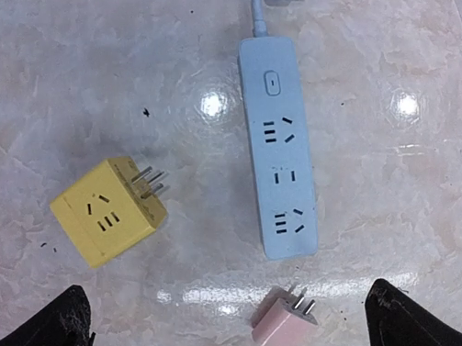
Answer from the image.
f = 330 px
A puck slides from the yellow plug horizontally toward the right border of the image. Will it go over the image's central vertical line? Yes.
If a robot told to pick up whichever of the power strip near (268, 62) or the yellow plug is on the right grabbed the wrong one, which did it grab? The yellow plug.
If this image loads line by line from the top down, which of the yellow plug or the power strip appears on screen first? The power strip.
